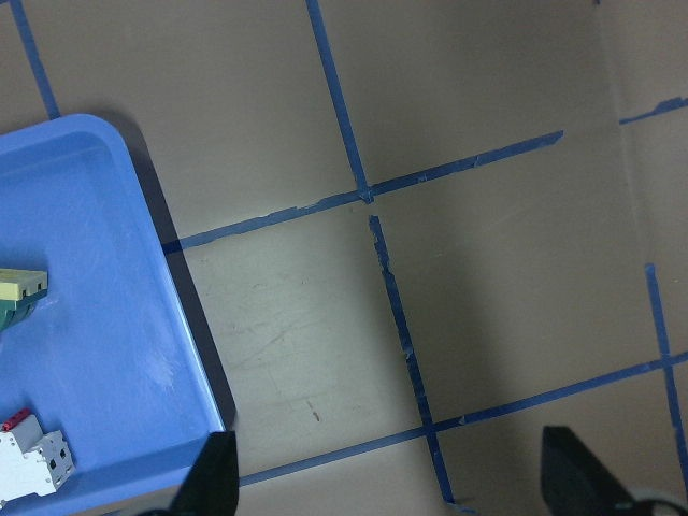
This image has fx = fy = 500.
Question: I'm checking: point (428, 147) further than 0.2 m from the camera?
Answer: yes

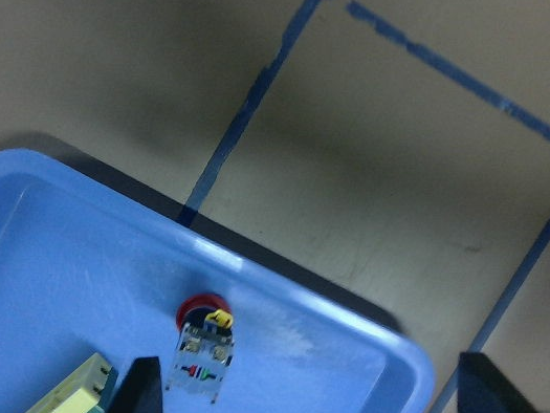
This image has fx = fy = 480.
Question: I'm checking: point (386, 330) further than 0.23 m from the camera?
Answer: yes

